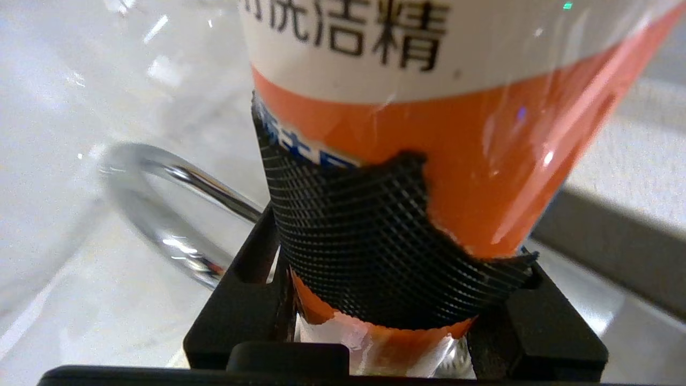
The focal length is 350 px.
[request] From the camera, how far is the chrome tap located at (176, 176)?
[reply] approx. 40.0 centimetres
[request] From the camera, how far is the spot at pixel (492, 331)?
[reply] approx. 8.7 centimetres
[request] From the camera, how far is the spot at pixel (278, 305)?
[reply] approx. 8.4 centimetres
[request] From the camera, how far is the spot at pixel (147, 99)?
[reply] approx. 37.5 centimetres
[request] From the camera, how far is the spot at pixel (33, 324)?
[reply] approx. 37.5 centimetres
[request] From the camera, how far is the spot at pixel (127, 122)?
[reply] approx. 37.2 centimetres
